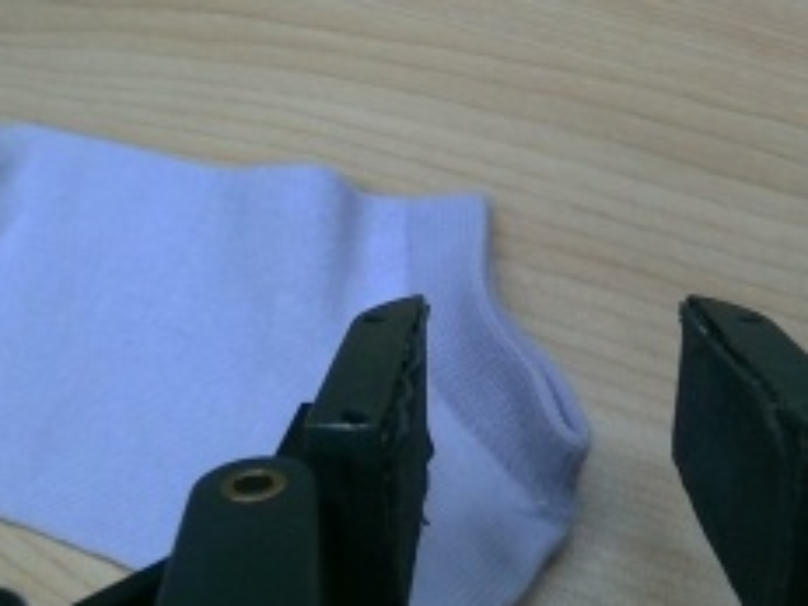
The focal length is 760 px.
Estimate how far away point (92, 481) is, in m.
0.13
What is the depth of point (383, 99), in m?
0.18
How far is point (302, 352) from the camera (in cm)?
14.3
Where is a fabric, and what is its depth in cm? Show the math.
Location: (54, 306)
Opposite edges: (72, 542), (253, 171)
Span in pixels = √((253 - 72)² + (542 - 171)²) = 413 px
Actual span ≈ 8.2 cm
Depth = focal length × actual span / span in pixels = 760 × 8.2 / 413 = 15.1 cm
